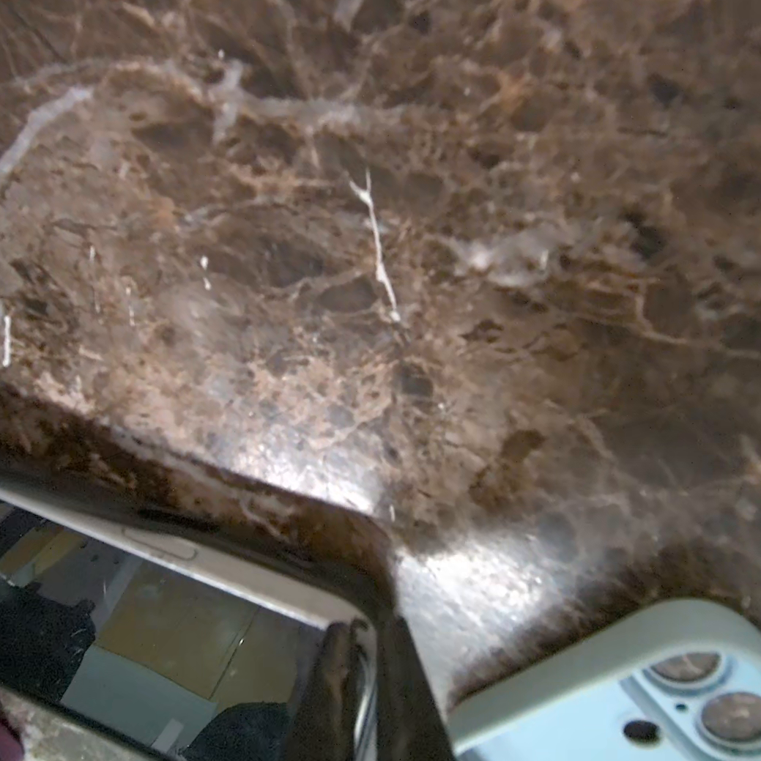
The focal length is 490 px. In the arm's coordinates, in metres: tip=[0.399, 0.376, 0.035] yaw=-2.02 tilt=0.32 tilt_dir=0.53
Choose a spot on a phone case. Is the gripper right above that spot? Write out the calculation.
Phone case: pixel (585, 732)
Spot straight below the gripper: (384, 579)
Offset right in the picture ≈ 0.046 m
Offset up in the picture ≈ -0.028 m
Picture right, in the arm's axes = (cos(yaw), sin(yaw)) = (cos(-2.02), sin(-2.02)) = (-0.434, -0.901)
Picture up, in the arm's axes = (-sin(yaw), cos(yaw)) = (0.901, -0.434)
Move = offset right × picture right + offset up × picture up = 0.046 × (-0.434, -0.901) + (-0.028) × (0.901, -0.434) = (-0.045, -0.029) m
Goal = tip + move = (0.399, 0.376) + (-0.045, -0.029) = (0.354, 0.347) m
Distance to move = √((-0.045)² + (-0.029)²) = 0.054 m
Lined up (within 0.02 m)? 0.054 ≥ 0.02, so no
